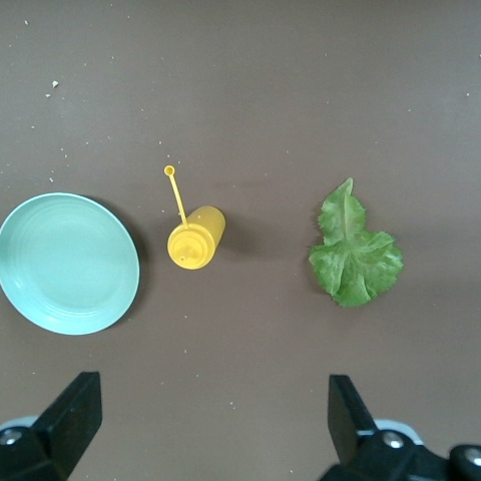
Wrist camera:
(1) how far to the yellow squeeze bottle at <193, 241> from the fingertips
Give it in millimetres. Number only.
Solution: 222
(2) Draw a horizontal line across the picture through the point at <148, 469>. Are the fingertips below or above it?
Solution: above
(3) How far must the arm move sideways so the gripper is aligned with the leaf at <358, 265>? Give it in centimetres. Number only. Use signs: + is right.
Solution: +16.8
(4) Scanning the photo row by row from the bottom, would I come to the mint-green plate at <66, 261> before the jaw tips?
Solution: no
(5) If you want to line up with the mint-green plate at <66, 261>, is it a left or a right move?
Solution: left
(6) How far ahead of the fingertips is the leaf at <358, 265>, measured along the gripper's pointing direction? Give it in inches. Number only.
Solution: 14.1
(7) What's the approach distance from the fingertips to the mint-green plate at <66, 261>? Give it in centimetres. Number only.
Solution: 37.9
